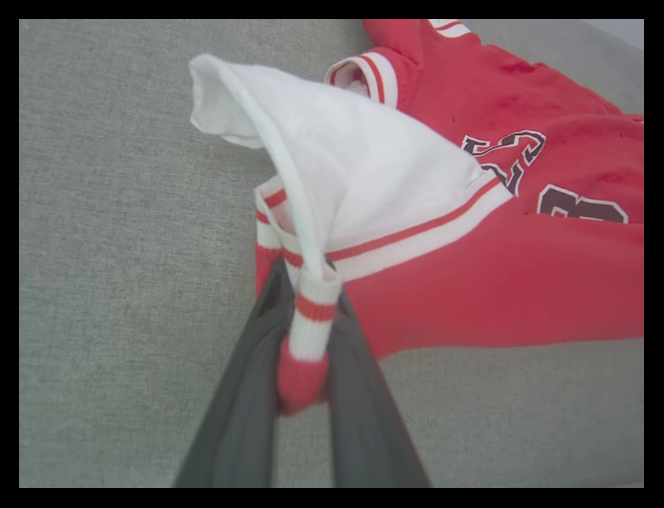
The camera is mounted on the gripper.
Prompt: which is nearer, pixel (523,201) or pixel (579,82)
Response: Pixel (523,201) is in front.

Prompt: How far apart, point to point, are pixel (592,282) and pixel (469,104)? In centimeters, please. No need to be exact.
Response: 14 centimetres or so.

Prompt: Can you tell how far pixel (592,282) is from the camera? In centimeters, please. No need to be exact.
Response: Around 17 centimetres.

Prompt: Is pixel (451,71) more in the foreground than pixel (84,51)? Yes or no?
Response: no

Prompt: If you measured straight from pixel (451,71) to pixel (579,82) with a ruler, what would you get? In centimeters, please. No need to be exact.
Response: ~17 centimetres

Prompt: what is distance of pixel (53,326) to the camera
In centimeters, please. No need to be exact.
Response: Maybe 13 centimetres.

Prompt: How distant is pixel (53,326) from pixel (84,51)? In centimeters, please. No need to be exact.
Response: Best guess: 15 centimetres.

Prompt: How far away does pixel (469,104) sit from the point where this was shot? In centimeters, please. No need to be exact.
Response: I'd estimate 22 centimetres.

